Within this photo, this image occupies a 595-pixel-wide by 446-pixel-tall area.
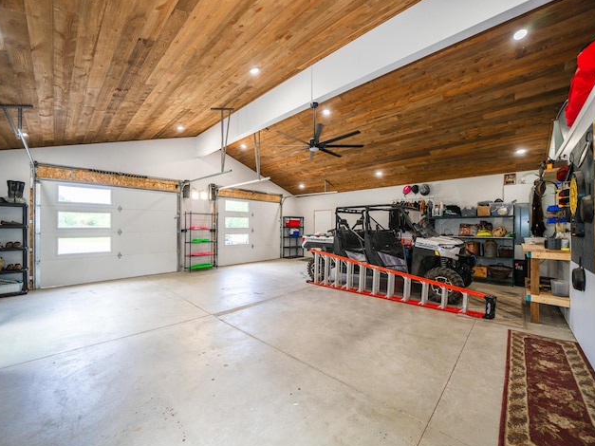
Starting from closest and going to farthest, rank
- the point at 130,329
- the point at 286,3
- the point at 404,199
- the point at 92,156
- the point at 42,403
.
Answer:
the point at 42,403
the point at 286,3
the point at 130,329
the point at 92,156
the point at 404,199

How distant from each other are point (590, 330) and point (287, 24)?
447cm

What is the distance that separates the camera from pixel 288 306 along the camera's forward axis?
4.28 meters

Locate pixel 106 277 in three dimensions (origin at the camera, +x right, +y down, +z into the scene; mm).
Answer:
(-4820, 1380, 6313)

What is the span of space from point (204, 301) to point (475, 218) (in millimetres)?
7006

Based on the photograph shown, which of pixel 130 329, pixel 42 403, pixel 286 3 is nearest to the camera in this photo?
pixel 42 403

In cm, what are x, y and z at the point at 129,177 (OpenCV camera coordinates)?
(-449, -120, 670)

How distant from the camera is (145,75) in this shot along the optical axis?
3556 millimetres

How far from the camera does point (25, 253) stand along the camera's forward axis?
5.00m

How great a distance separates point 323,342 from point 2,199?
256 inches

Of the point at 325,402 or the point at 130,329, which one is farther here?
the point at 130,329

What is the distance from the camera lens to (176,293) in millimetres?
5061

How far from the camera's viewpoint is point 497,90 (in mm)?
4324

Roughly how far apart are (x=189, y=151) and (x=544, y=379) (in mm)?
8609

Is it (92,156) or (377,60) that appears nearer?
(377,60)

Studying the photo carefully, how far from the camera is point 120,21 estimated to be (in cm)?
244

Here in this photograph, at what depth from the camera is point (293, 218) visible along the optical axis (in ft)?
36.2

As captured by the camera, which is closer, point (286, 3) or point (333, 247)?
point (286, 3)

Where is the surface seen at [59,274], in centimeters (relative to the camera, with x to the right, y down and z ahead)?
(-540, 117, 566)

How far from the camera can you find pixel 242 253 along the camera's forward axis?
9.47 m

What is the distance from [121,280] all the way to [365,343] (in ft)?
20.5

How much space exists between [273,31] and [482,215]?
622cm

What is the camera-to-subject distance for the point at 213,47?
126 inches
